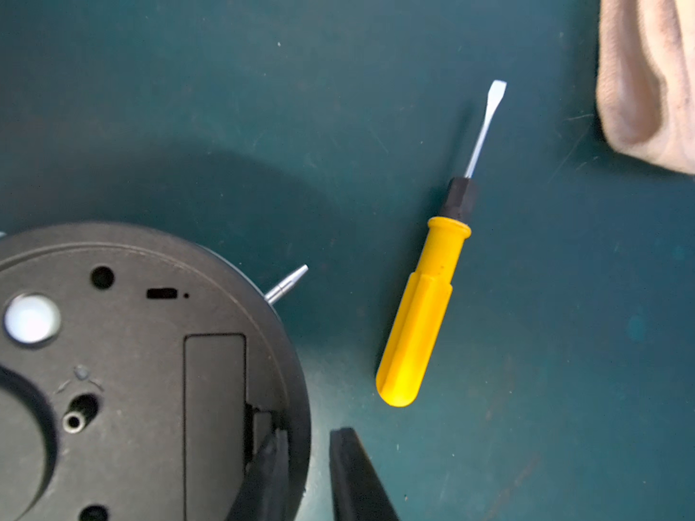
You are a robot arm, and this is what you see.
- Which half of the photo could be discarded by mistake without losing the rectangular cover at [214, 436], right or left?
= right
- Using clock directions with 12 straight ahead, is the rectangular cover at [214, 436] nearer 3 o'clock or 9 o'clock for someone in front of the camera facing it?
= 3 o'clock
